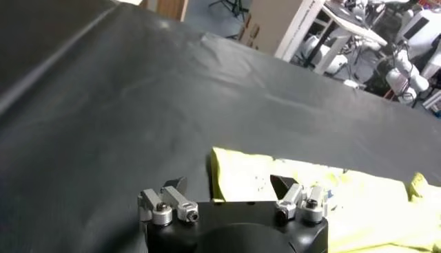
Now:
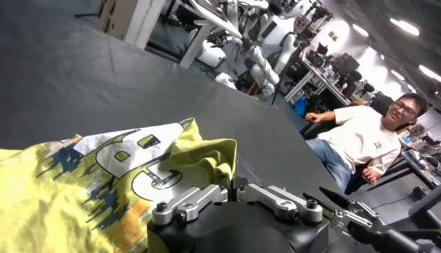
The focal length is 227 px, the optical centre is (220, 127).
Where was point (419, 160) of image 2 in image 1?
out of view
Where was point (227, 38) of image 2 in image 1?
[356, 44]
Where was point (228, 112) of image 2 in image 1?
[412, 132]
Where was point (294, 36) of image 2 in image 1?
out of view
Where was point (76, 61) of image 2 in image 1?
[302, 95]
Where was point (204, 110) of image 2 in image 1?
[393, 131]
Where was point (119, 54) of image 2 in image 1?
[319, 84]
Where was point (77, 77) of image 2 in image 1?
[309, 108]
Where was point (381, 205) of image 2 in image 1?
out of view
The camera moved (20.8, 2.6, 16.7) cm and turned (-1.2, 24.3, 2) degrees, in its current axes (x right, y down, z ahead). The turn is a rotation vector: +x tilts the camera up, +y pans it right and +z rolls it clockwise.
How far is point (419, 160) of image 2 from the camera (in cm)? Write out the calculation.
Match in image 1: out of view, so can't triangulate
Estimated depth ≈ 209.2 cm
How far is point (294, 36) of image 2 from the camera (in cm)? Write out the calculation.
Match in image 1: out of view, so can't triangulate
Estimated depth ≈ 188.3 cm
